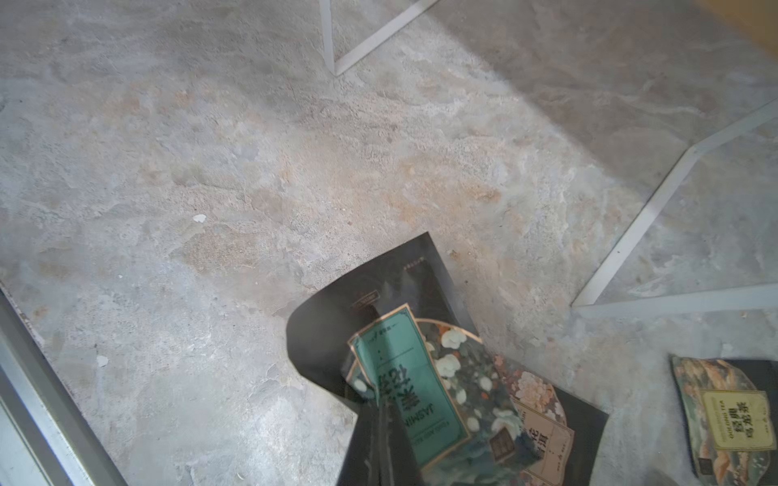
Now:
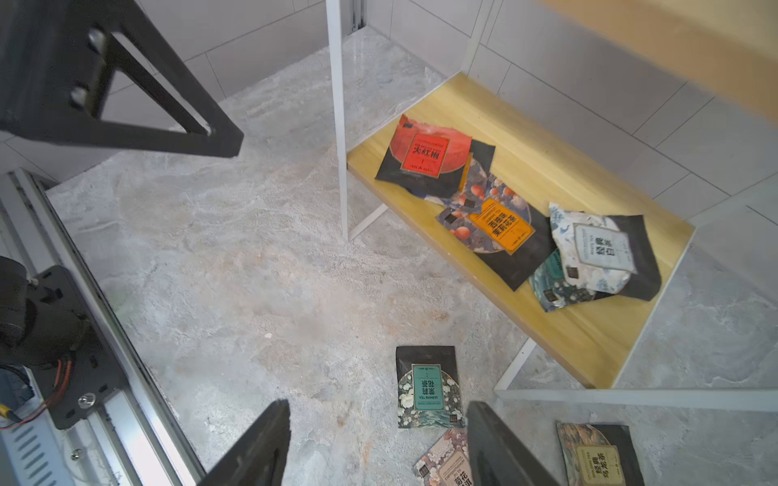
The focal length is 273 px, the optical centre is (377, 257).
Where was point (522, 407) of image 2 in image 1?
[616, 332]
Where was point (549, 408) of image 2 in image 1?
[658, 335]
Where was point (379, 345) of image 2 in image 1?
[386, 237]
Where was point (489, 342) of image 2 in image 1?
[564, 236]
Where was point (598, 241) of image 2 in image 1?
out of view
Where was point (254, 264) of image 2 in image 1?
[175, 106]
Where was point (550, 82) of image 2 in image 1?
out of view
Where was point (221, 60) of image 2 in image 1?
out of view
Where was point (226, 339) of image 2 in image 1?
[126, 221]
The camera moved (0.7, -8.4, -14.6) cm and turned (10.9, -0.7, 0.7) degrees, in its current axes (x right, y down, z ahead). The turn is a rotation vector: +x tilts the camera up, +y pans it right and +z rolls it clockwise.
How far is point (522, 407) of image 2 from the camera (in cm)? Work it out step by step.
Match in image 1: (616, 332)
Lens distortion: small, but non-square pixels can throw off triangulation
Estimated depth ~ 34.1 cm
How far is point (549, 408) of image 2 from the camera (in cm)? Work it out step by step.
Match in image 1: (658, 335)
Lens distortion: small, but non-square pixels can throw off triangulation
Estimated depth ~ 34.3 cm
